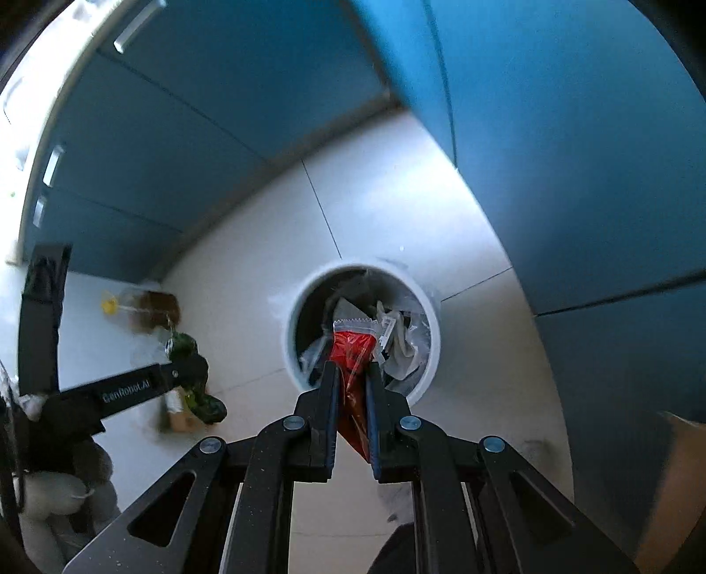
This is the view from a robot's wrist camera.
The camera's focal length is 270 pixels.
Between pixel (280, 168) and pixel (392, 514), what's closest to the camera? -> Pixel (392, 514)
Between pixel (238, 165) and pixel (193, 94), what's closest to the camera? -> Pixel (193, 94)
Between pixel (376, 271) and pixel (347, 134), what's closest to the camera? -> Pixel (376, 271)
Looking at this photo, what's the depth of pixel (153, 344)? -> Approximately 75.4 centimetres
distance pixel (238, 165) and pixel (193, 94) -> Approximately 28.2 centimetres
